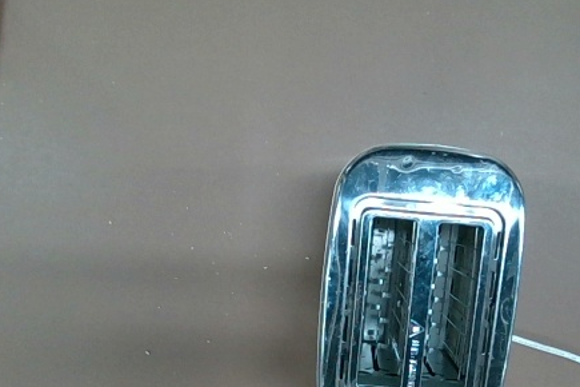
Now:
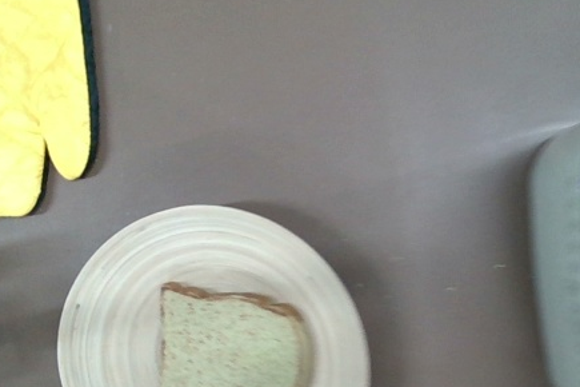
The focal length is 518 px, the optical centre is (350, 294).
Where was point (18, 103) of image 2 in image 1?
out of view
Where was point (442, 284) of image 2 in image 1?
[258, 263]
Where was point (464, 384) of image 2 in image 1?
[261, 348]
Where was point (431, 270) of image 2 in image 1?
[252, 249]
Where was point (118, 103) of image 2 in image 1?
[12, 39]
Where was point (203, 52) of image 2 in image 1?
[99, 20]
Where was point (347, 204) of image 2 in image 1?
[195, 179]
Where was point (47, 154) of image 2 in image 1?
out of view
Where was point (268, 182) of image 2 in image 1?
[133, 144]
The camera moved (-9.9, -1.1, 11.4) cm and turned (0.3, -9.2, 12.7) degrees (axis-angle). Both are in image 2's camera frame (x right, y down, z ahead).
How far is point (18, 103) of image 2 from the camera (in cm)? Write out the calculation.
Match in image 1: out of view, so can't triangulate
Estimated depth: about 48.5 cm
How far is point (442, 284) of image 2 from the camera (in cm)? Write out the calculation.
Match in image 1: (258, 263)
Lens distortion: small
Without the rotation = (258, 263) rotated by (-0.3, 9.2, -12.7) degrees = (337, 278)
Parallax in x = 337 - 442 = -105 px
Pixels from centre = 337 - 350 = -13 px
Depth = (focal length * move right - pixels from centre * move ahead) / parallax = (518 * (-9.9) - (-13) * 11.4) / (-105) = (-5128.2 - (-148.2)) / (-105) = -4980 / (-105) = 47.4 cm
